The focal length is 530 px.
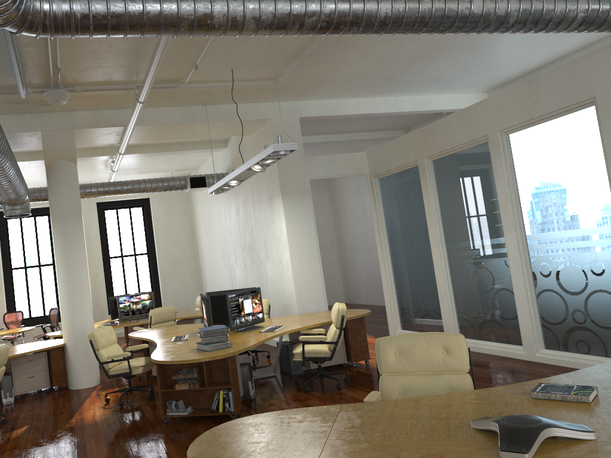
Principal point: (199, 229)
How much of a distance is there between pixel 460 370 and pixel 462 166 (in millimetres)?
4822

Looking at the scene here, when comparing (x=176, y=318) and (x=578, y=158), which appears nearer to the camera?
(x=578, y=158)

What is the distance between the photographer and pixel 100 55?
6562mm

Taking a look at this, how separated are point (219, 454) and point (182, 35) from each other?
2.85m

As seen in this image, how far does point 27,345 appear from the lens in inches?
351

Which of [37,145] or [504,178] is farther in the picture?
[37,145]

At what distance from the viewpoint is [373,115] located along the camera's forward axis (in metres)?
10.0

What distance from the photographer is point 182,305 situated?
1565 cm

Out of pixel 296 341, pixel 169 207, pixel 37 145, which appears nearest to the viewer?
pixel 296 341

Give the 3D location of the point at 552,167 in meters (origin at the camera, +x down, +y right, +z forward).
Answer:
(-0.72, 4.13, 6.19)

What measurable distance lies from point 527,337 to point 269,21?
541 centimetres

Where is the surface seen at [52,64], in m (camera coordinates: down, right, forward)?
(-2.07, -1.85, 6.67)

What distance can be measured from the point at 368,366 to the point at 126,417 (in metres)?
3.47

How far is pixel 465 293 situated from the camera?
7776 mm

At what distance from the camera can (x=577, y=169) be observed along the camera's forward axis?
19.3 ft

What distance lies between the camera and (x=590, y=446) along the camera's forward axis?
2.18 meters

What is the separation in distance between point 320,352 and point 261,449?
158 inches

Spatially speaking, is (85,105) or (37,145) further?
(37,145)

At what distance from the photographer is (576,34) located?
7897 mm

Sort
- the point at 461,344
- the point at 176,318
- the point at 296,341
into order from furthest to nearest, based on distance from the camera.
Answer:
the point at 176,318 → the point at 296,341 → the point at 461,344

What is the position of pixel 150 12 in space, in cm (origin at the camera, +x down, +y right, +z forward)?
(-150, -34, 366)

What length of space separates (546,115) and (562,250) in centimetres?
158

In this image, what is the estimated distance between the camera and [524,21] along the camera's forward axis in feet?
14.8
